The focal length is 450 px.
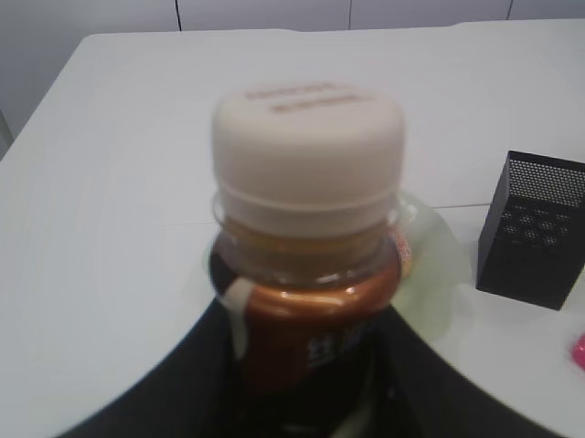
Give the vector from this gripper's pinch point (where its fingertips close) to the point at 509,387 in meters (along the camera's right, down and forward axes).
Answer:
(0.162, 0.108, 0.224)

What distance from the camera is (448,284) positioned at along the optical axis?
37.4cm

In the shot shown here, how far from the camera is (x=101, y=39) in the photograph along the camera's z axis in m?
0.933

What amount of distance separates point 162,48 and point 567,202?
77.6 centimetres

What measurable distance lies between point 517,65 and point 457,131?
291 millimetres

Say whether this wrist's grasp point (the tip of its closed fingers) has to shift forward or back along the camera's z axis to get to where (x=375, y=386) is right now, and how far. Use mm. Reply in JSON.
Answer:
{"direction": "back", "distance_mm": 30}

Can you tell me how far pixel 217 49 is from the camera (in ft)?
2.913

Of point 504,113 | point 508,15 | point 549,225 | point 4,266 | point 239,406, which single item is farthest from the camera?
point 508,15

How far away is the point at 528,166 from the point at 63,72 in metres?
0.764

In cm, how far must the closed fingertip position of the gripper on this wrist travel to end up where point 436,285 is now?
29.4

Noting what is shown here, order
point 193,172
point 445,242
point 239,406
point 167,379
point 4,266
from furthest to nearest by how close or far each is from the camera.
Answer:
point 193,172 > point 4,266 > point 445,242 > point 239,406 > point 167,379

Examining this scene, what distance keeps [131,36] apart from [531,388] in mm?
935

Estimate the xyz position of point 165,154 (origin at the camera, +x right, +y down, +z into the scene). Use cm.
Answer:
(-16.9, -6.6, 59.6)

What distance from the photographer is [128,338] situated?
1.242 feet

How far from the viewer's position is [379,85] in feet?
2.497

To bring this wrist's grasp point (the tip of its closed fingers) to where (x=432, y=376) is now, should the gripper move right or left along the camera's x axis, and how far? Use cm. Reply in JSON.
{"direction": "right", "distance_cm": 2.2}

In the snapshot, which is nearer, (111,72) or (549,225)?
(549,225)

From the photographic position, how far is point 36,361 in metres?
0.361

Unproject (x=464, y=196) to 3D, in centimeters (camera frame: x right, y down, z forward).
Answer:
(20.0, -0.9, 52.7)

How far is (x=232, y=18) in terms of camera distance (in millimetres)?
1030

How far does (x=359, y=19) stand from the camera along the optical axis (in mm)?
1118

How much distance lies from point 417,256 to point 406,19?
903mm

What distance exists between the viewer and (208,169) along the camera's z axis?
0.571 metres

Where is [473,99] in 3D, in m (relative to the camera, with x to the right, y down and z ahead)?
(0.285, -0.168, 0.719)

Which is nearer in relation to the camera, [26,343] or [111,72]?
[26,343]

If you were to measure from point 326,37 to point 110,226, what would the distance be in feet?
2.105
